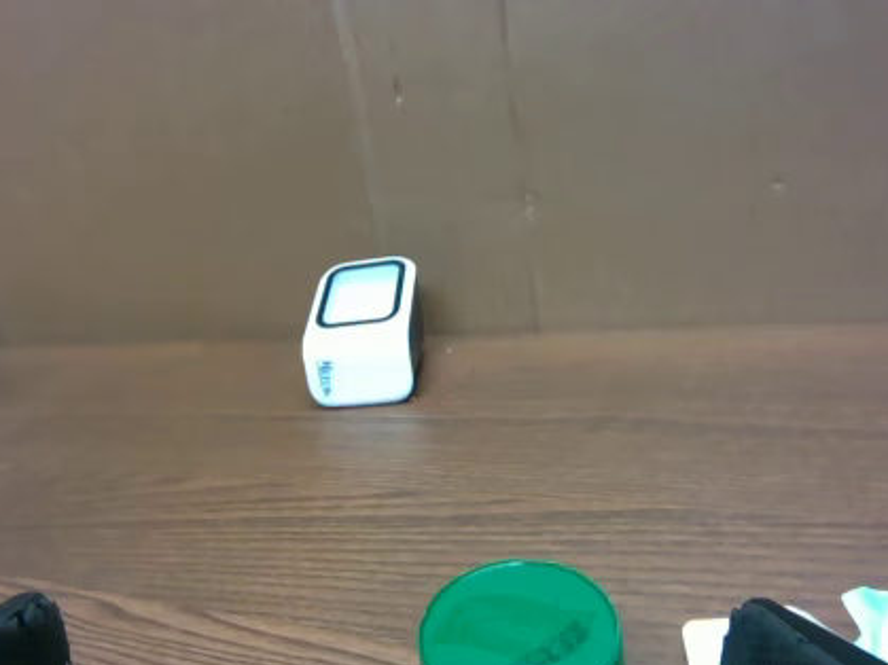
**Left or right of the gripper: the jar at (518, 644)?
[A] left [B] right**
B

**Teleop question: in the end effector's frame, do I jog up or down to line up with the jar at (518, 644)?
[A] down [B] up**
A

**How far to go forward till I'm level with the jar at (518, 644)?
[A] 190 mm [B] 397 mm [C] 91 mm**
C

